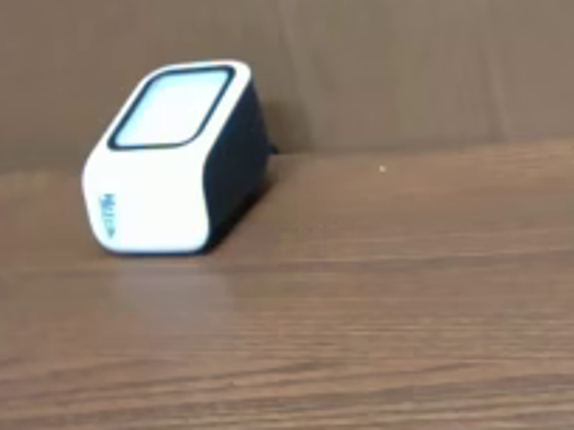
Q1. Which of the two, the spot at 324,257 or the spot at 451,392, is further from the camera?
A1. the spot at 324,257

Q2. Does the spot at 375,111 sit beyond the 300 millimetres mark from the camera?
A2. yes

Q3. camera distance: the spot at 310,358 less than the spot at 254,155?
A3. yes

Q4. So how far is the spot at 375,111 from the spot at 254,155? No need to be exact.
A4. 100 millimetres

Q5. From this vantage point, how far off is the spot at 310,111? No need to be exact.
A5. 699 millimetres

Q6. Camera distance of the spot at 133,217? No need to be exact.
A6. 604 millimetres

